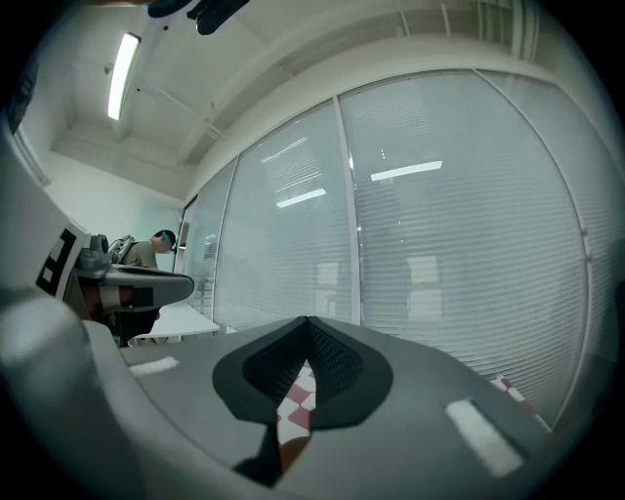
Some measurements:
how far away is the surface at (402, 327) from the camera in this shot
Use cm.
The surface at (402, 327) sits about 40.8 cm away.

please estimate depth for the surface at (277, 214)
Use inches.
Around 30.8 in.

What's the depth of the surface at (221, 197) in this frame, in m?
The surface at (221, 197) sits about 1.252 m away.

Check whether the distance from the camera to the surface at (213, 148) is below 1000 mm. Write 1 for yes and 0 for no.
0

